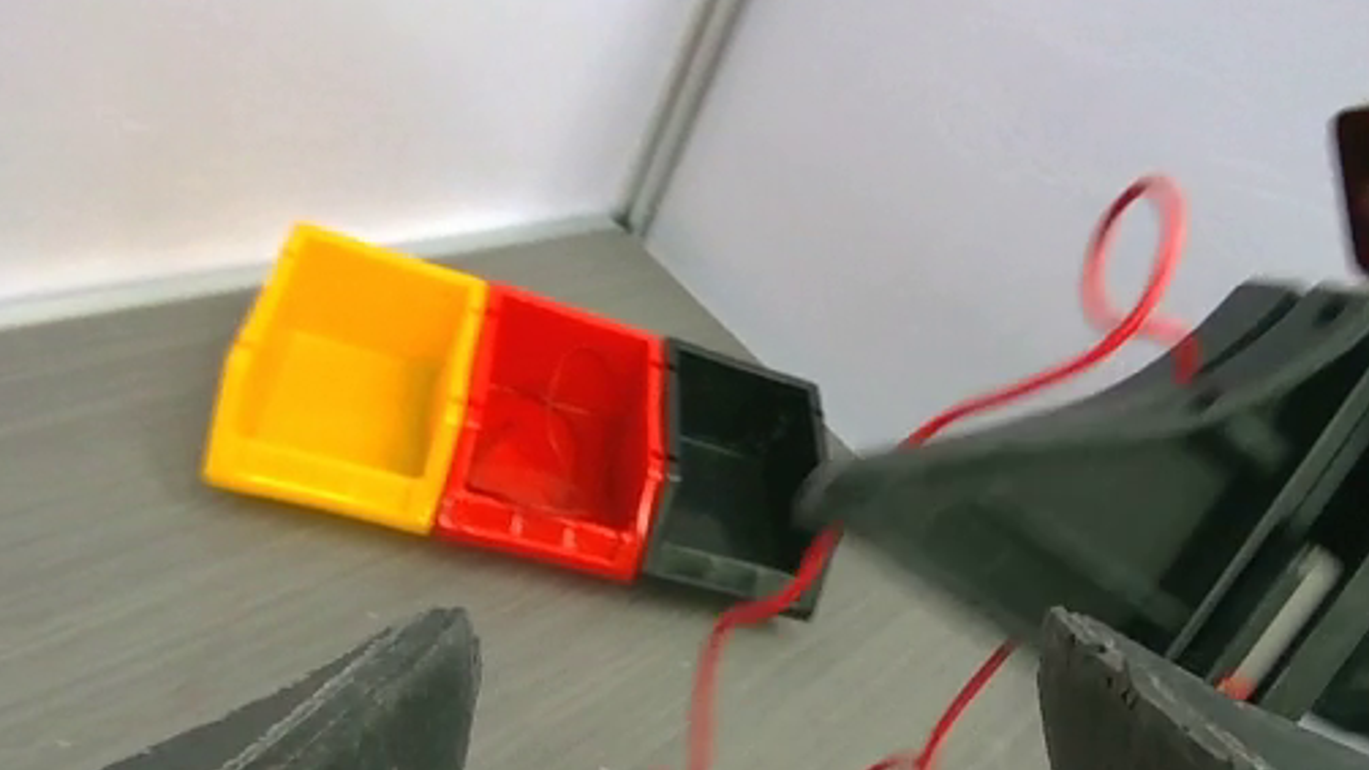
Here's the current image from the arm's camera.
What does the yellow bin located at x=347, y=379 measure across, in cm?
12.5 centimeters, roughly.
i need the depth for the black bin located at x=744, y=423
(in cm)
Its depth is about 80.0 centimeters.
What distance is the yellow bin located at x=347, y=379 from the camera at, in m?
About 0.694 meters from the camera.
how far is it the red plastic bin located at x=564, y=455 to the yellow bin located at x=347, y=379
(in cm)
They're about 14.9 centimeters apart.
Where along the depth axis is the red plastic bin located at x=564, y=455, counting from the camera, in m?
Somewhere near 0.737 meters.
